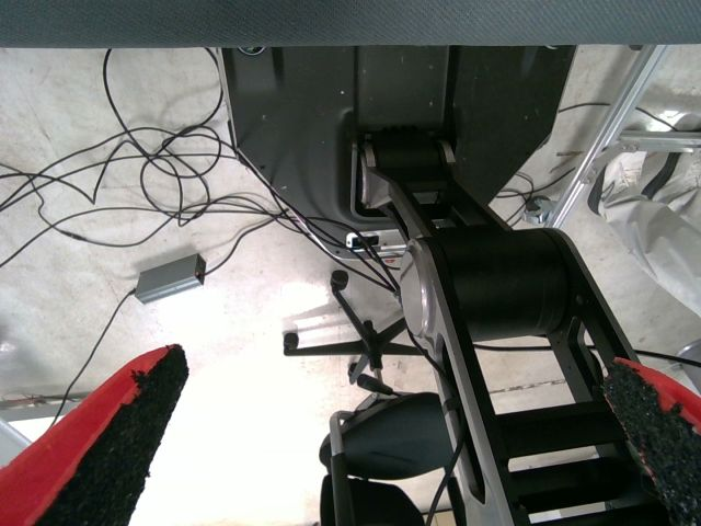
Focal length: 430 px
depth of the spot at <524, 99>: 79.6 cm
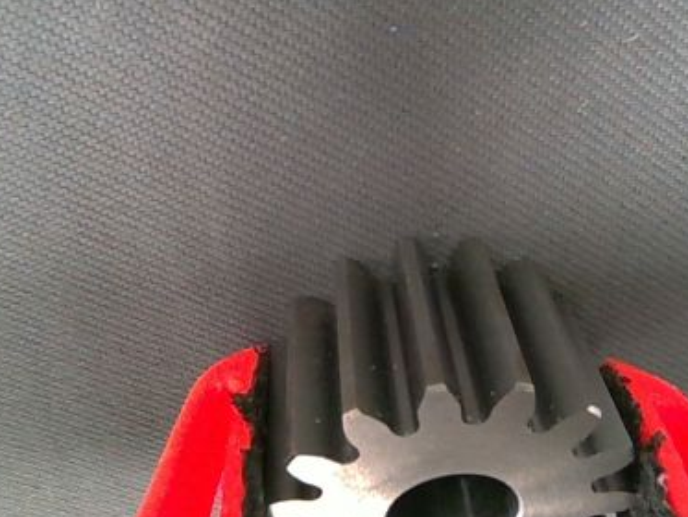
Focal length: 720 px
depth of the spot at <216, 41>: 7.2 cm
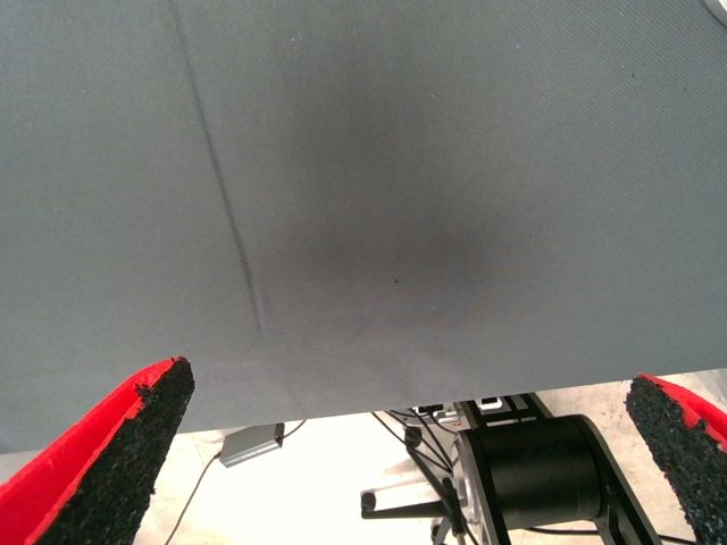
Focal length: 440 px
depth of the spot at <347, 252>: 20.4 cm
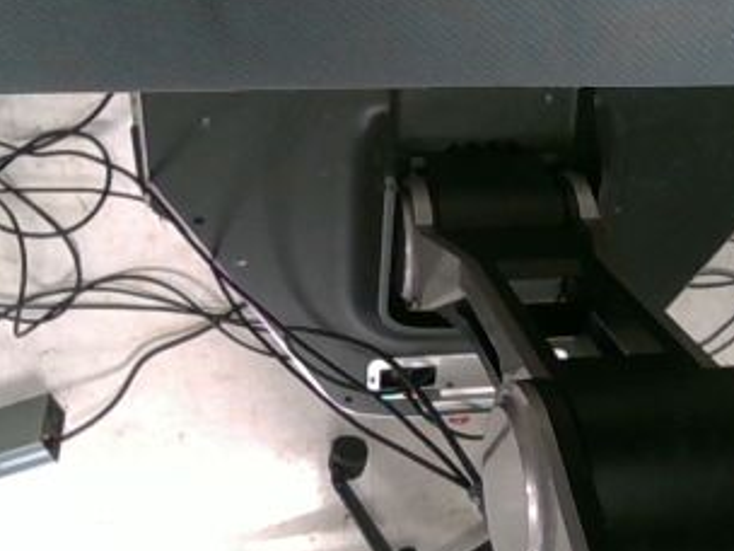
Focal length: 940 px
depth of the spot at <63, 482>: 144.8 cm
